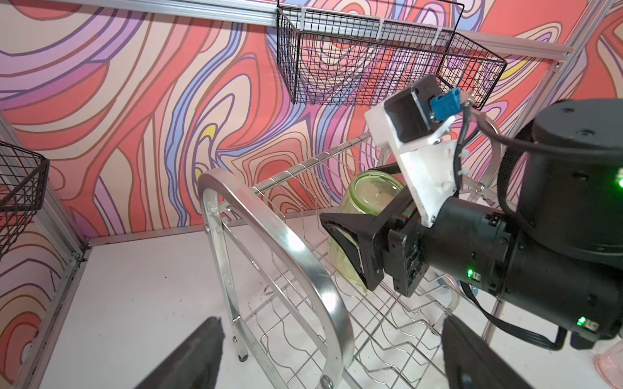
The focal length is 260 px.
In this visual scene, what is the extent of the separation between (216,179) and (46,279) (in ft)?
1.987

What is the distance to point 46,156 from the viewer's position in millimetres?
508

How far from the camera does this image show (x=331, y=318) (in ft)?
0.452

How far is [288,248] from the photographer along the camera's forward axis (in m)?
0.144

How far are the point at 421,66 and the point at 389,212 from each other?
0.534 metres

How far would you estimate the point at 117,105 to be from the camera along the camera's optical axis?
1.597ft

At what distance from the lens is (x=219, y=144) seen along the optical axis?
58.3cm

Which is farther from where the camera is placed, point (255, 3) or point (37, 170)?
point (37, 170)

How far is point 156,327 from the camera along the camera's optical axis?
19.84 inches

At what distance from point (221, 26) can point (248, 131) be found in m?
0.191

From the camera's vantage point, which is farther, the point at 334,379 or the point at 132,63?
the point at 132,63

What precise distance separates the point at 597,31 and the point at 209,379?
0.991 m

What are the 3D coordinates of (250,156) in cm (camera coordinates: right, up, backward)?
(-14.0, 8.6, -61.9)

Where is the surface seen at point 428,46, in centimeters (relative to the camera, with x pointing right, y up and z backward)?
(25.9, 30.4, -53.7)

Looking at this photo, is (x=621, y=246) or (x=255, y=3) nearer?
(x=621, y=246)

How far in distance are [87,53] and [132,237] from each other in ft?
1.225

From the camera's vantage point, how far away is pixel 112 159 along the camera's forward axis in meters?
0.542

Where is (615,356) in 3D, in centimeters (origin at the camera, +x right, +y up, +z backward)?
(60.0, -29.8, -47.1)

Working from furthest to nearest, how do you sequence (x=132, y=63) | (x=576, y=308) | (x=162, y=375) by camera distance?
(x=132, y=63)
(x=576, y=308)
(x=162, y=375)

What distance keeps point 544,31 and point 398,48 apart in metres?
0.404

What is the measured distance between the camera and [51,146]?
0.499m

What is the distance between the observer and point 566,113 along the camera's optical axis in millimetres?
120

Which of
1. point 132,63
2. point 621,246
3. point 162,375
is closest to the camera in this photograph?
point 162,375
